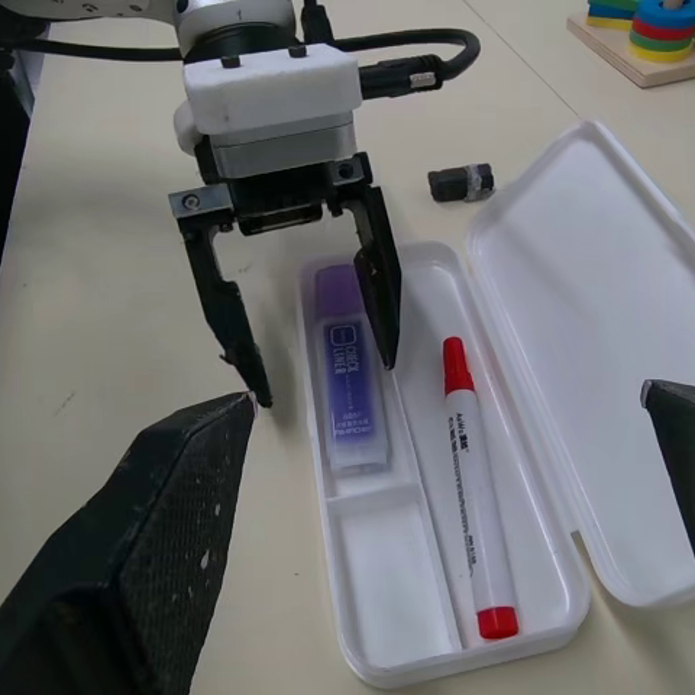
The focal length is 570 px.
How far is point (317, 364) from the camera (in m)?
0.288
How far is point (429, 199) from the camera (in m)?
0.373
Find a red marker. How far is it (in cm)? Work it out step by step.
Pixel: (469, 482)
Edge pixels: (452, 336), (501, 639)
Apparent size = √((501 - 452)² + (639 - 336)²) = 307 px
True size ≈ 13.5 cm
Distance = focal length · true size / apparent size = 570 · 13.5 / 307 = 25.1 cm
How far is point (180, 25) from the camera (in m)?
0.216
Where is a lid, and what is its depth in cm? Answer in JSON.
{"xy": [637, 362], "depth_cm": 21.8}
